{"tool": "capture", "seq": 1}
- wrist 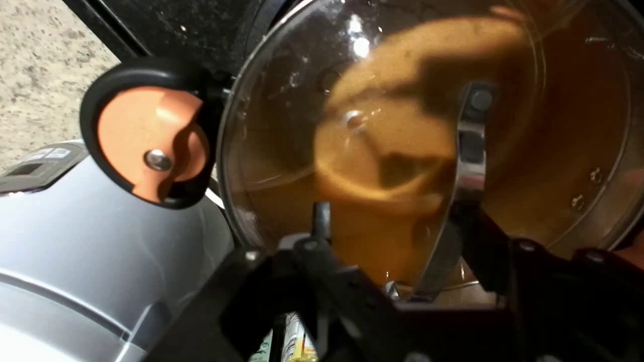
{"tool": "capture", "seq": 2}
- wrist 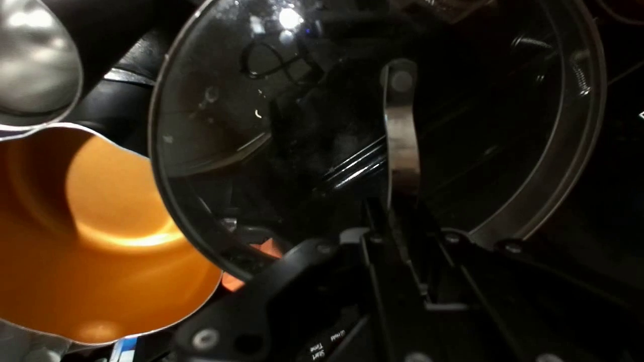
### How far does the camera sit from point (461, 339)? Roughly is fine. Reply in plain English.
Roughly 85 millimetres from the viewpoint.

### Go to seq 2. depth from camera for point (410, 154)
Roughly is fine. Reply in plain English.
Roughly 156 millimetres from the viewpoint.

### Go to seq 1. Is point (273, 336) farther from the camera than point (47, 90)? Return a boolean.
true

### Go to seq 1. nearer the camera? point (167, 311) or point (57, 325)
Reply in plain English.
Pretty sure it's point (57, 325).

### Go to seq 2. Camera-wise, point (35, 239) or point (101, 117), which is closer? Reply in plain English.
That's point (101, 117).

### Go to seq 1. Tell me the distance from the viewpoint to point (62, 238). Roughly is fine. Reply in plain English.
283 millimetres or so.

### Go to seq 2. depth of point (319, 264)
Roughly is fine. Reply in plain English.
111 millimetres or so.

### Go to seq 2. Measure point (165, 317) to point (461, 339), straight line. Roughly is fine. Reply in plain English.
367 millimetres or so.

